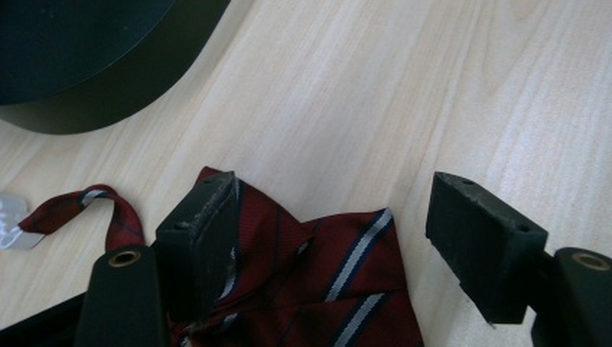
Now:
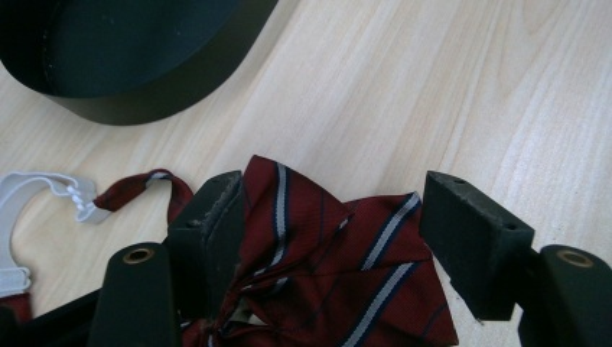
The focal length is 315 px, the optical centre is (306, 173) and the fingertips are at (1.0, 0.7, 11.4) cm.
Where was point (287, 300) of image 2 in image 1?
[239, 338]
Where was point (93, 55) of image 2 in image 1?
[30, 54]
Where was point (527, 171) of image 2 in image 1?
[516, 180]
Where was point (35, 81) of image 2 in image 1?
out of view
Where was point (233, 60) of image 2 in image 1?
[186, 56]
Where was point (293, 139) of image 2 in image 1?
[251, 147]
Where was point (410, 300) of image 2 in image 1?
[380, 337]
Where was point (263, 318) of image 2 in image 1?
out of view
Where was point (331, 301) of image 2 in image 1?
[289, 340]
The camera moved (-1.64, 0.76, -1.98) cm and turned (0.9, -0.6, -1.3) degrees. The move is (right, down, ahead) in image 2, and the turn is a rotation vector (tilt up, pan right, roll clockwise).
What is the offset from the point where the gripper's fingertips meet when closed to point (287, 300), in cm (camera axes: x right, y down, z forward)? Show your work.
In image 1: (239, 338)
Lens distortion: small
Corrected for the turn = (239, 338) rotated by (-0.9, 0.6, 1.3) degrees = (238, 342)
Parallax in x = 238 - 287 = -49 px
Pixels from centre = 238 - 306 = -68 px
Depth = (focal length · move right - pixels from centre · move ahead) / parallax = (315 · (-1.64) - (-68) · (-1.98)) / (-49) = (-516.6 - 134.64) / (-49) = -651.24 / (-49) = 13.3 cm
Right of the camera = (x - centre x) · depth / focal length = (287 - 306) · 13.3 / 315 = -0.8 cm
Down from the camera = (y - centre y) · depth / focal length = (300 - 173) · 13.3 / 315 = 5.4 cm
From the fingertips = (right, down, depth) - fingertips = (-0.8, 5.4, 13.3) - (1.0, 0.7, 11.4) = (-1.8, 4.7, 1.9) cm
If I closed now, would that point be between the fingertips? no
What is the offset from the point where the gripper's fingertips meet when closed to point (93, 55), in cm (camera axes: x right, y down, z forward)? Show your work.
In image 1: (30, 54)
Lens distortion: small
Corrected for the turn = (30, 54) rotated by (-0.9, 0.6, 1.3) degrees = (40, 55)
Parallax in x = 40 - 93 = -53 px
Pixels from centre = 40 - 306 = -266 px
Depth = (focal length · move right - pixels from centre · move ahead) / parallax = (315 · (-1.64) - (-266) · (-1.98)) / (-53) = (-516.6 - 526.68) / (-53) = -1043.28 / (-53) = 19.7 cm
Right of the camera ≈ -13.5 cm
Down from the camera ≈ -7.4 cm
From the fingertips = (right, down, depth) - fingertips = (-13.5, -7.4, 19.7) - (1.0, 0.7, 11.4) = (-14.5, -8.1, 8.3) cm
If I closed now, would that point be between the fingertips? no
